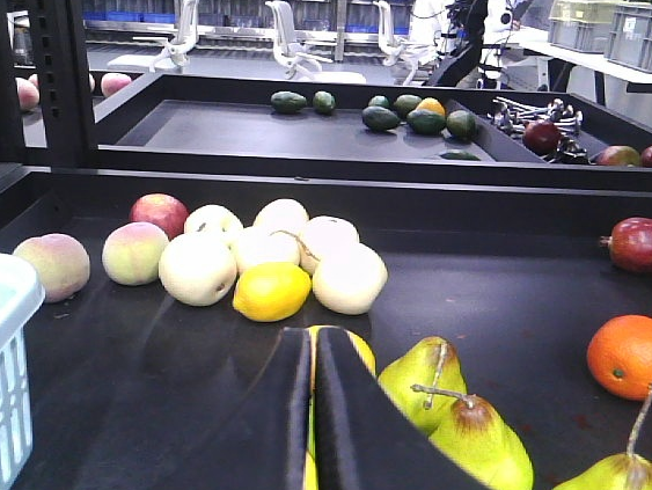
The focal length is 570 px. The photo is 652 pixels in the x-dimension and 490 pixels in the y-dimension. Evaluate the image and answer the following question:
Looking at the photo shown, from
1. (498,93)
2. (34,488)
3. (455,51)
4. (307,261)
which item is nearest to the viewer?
(34,488)

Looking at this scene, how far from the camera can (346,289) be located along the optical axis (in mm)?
618

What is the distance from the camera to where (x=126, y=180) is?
83.3 centimetres

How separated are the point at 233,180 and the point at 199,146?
0.392 metres

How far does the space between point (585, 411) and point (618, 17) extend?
2.291 metres

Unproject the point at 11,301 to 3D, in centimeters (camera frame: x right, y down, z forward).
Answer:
(-19.6, 3.5, 35.6)

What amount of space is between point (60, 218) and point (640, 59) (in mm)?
2174

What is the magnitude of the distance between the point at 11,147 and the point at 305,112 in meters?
0.799

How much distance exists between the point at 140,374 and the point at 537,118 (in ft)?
4.248

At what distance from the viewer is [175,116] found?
1399 millimetres

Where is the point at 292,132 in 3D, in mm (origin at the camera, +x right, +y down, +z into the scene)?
(-80, -265, 1336)

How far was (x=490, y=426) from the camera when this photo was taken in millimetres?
395

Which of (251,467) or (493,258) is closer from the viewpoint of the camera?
(251,467)

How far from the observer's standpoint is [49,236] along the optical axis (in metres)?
0.639

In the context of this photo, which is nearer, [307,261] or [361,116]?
[307,261]

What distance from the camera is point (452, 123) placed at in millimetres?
1362

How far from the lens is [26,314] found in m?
0.364

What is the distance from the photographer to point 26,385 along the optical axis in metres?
0.407

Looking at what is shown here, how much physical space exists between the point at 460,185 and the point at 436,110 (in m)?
0.606

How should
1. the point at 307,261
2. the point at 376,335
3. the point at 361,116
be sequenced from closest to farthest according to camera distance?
1. the point at 376,335
2. the point at 307,261
3. the point at 361,116

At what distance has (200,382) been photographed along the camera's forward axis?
1.764 ft

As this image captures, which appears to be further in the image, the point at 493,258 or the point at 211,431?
the point at 493,258

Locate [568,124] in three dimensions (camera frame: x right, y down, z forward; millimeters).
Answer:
(614, -308, 1475)
